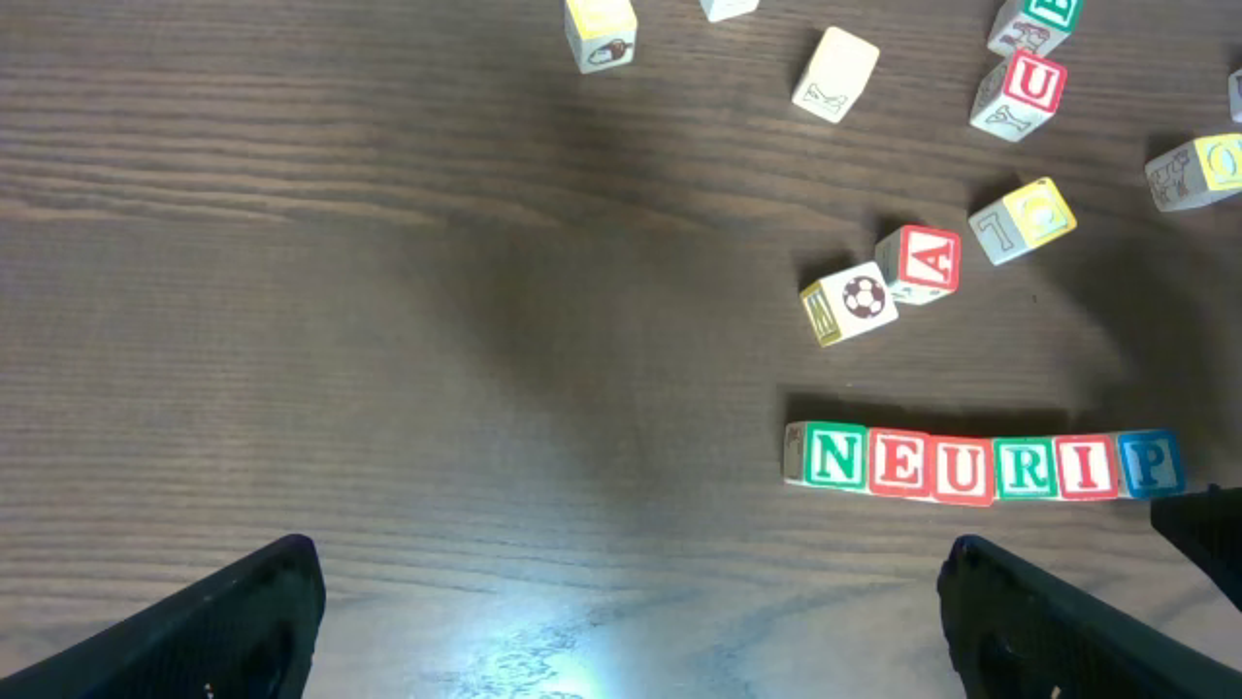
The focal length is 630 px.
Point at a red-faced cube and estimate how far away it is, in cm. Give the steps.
Pixel: (963, 472)
Edges: (963, 439), (963, 503)
Size in pixels = 503 - 439 = 64 px
Actual size: about 2.9 cm
Distance from the camera = focal length * actual size / size in pixels = 630 * 2.9 / 64 = 28.5 cm
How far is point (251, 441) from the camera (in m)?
0.30
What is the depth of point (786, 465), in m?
0.30
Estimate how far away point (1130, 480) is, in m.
0.29
